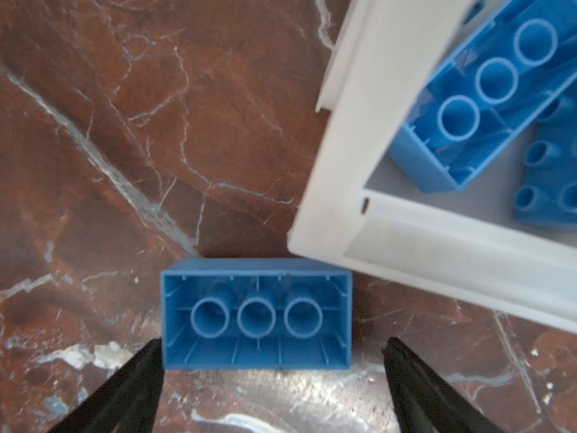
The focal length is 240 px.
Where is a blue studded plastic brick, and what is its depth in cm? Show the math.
Position in the image: (252, 313)
Endpoints: (162, 313), (351, 313)
Size in pixels = 351 − 162 = 189 px
Real size ≈ 6.4 cm
Depth = focal length × real size ÷ size in pixels = 240 × 6.4 ÷ 189 = 8.1 cm
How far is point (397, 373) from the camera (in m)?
0.084
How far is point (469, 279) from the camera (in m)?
0.066
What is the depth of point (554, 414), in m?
0.106
